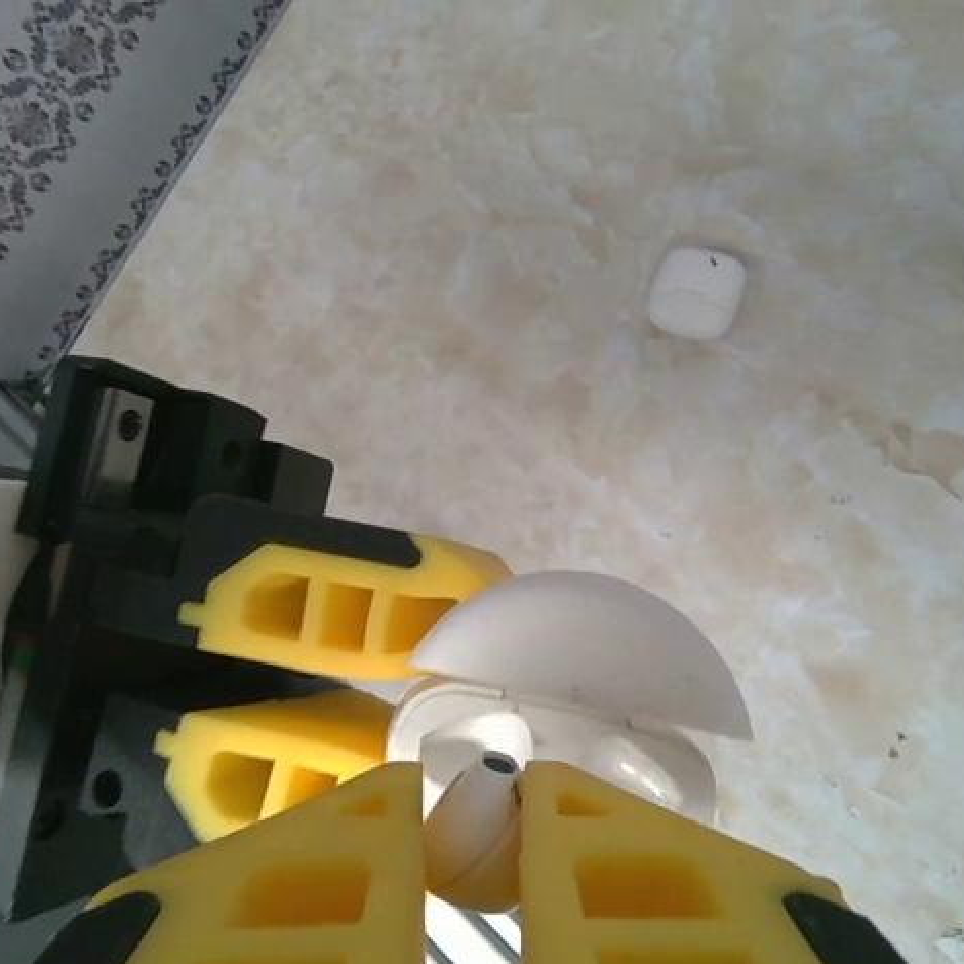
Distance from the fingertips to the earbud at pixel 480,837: 1.0 centimeters.
